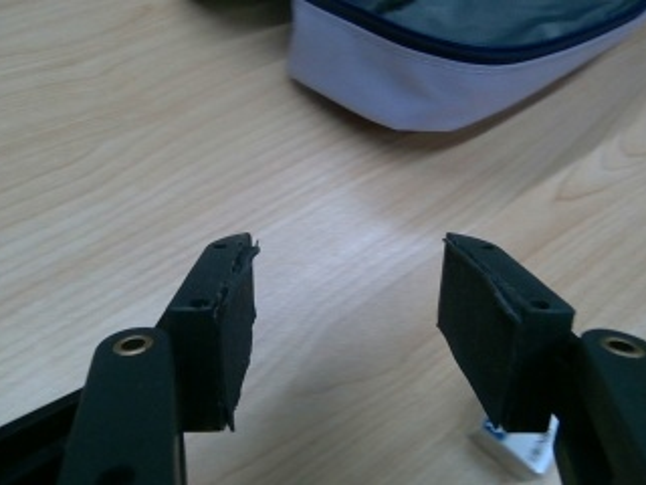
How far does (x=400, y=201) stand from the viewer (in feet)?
0.569

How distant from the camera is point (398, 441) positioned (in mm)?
124

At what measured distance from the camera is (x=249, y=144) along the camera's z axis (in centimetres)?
18.6

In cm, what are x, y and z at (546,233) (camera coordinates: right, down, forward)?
(8.4, -0.3, 16.9)

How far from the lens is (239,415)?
12.5cm

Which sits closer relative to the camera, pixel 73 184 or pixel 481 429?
pixel 481 429

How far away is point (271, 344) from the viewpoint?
137mm

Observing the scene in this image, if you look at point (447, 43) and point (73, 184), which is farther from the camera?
point (73, 184)

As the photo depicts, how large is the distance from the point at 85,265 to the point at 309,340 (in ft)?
0.269

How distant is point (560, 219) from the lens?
6.80 inches

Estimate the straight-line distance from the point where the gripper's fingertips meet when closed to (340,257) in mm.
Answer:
43

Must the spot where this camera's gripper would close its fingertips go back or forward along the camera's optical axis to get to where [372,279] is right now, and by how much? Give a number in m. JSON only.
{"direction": "forward", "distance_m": 0.039}

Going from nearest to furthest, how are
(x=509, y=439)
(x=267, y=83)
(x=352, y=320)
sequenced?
(x=509, y=439)
(x=352, y=320)
(x=267, y=83)

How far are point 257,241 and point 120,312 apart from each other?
0.169 feet

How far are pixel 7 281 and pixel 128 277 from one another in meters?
0.040

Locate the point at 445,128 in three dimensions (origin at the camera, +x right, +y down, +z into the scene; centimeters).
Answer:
(4.6, -4.3, 16.9)

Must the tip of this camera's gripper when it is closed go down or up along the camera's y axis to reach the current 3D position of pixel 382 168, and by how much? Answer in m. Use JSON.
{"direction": "up", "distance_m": 0.038}

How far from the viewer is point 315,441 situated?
122 millimetres

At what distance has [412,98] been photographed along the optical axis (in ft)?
0.524

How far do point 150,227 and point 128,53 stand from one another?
0.372 ft

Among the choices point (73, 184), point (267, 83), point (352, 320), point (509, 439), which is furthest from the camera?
point (267, 83)

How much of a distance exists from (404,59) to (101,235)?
12.4cm

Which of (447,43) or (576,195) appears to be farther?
(576,195)

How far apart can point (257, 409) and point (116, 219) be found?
3.46 inches

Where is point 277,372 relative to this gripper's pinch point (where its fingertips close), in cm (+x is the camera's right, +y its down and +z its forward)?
(-1.9, 3.2, 1.9)

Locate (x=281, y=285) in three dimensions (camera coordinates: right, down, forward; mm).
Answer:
(-14, 15, 149)

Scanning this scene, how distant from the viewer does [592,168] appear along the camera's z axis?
189 mm
